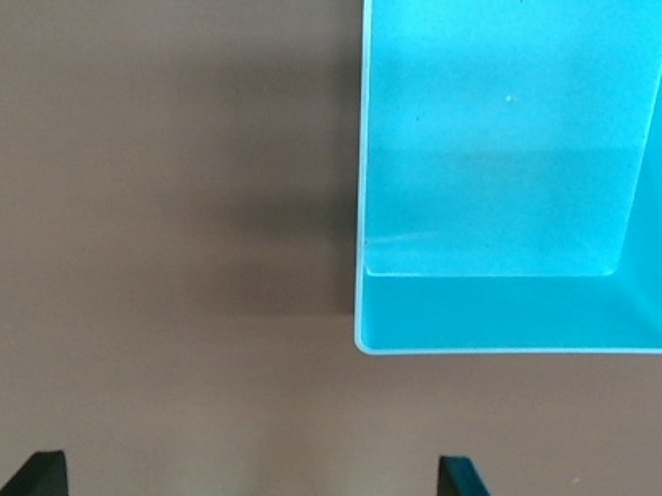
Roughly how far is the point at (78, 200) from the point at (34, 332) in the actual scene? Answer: 5.6 inches
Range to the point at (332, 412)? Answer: 23.9 inches
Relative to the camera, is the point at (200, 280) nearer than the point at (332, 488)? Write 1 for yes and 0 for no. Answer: 1
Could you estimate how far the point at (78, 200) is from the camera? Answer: 19.9 inches
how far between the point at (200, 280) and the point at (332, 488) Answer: 10.7 inches
